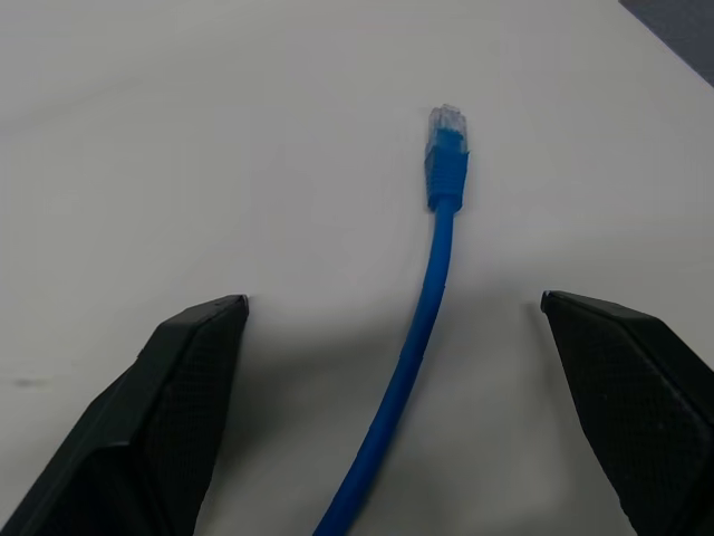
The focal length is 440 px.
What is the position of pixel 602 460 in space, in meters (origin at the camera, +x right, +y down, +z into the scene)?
(0.044, 0.033, 0.077)

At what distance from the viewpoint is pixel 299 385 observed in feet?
0.314

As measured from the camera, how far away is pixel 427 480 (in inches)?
3.45

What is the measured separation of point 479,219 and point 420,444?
5.8 centimetres

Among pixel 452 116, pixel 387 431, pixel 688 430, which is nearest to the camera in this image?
pixel 688 430

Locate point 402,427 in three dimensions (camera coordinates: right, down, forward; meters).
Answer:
(0.010, 0.032, 0.092)

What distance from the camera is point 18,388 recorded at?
0.303ft

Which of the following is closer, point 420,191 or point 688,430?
point 688,430

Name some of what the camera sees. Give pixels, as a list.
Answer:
- cable [415,334]

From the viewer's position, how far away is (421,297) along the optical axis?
99 millimetres

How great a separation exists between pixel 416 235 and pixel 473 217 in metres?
0.016

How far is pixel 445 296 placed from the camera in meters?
0.107

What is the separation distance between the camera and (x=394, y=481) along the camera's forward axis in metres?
0.087

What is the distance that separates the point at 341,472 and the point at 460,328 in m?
0.041

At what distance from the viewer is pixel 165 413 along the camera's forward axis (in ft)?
0.206

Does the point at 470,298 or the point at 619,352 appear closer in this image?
the point at 619,352

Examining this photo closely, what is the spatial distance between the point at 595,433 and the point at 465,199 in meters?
0.063

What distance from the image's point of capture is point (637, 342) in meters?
0.070
